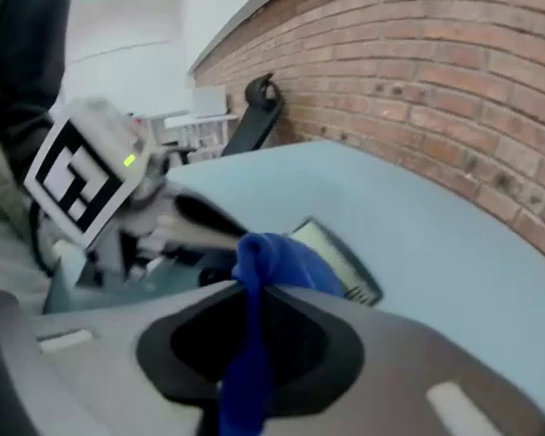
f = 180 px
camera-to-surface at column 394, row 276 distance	20.1 centimetres
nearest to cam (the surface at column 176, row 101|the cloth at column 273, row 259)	the cloth at column 273, row 259
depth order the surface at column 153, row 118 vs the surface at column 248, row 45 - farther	the surface at column 153, row 118
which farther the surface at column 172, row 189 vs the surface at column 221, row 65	the surface at column 221, row 65
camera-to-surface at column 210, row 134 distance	138.0 centimetres
